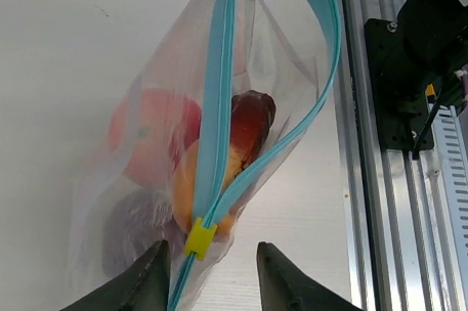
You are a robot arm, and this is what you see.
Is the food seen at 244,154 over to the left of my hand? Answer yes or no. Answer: no
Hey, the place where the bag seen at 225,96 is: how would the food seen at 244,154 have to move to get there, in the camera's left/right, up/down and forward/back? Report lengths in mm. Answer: 7 to the left, 18 up and 18 back
